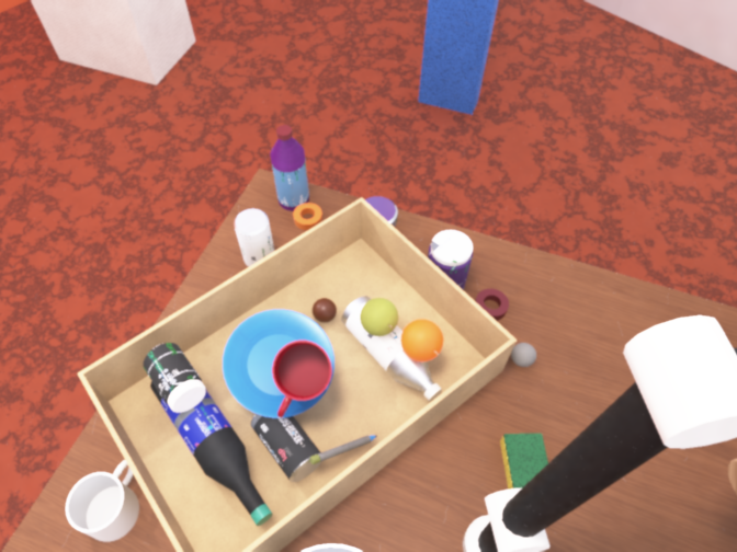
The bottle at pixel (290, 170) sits 118.2 cm from the camera.
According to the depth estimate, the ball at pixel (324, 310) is 109.2 cm from the camera.
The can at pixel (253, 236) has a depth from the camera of 110.2 cm.
